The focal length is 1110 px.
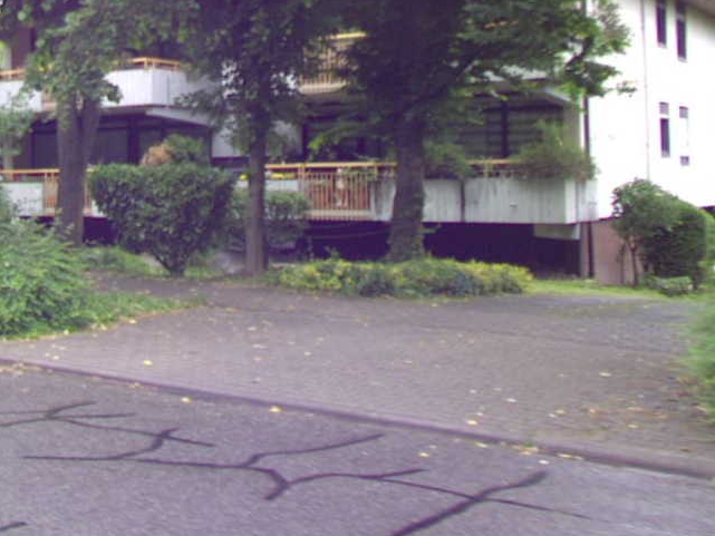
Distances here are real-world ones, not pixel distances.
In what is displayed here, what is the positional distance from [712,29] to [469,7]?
82.2 feet

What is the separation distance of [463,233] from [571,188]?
4606 millimetres

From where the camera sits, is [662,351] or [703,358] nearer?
[703,358]

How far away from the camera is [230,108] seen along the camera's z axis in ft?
47.0

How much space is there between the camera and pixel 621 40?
15.9 meters

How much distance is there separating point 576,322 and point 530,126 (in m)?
14.9

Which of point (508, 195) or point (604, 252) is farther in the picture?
point (604, 252)

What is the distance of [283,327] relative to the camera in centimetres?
1106

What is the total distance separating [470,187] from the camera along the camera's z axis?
23.4 m

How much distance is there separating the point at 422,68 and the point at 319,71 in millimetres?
2269

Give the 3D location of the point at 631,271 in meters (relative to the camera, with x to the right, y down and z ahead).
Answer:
(5.18, -0.02, 23.86)

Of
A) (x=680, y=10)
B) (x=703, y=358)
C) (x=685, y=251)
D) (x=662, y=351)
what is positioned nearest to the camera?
(x=703, y=358)

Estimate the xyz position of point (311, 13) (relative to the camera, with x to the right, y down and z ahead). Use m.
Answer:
(-0.54, -3.08, 13.92)

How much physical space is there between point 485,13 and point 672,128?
53.7ft

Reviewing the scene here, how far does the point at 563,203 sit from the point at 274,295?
10553 millimetres

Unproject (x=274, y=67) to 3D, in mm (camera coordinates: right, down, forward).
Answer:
(-1048, -2524, 14435)

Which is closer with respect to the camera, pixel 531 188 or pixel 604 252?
pixel 531 188

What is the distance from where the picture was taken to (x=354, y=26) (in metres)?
16.5

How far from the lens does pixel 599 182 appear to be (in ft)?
80.3

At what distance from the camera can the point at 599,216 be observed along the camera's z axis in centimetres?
2449

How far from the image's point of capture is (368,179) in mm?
24609

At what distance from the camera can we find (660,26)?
31096mm

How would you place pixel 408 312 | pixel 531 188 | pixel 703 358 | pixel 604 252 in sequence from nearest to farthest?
pixel 703 358 → pixel 408 312 → pixel 531 188 → pixel 604 252
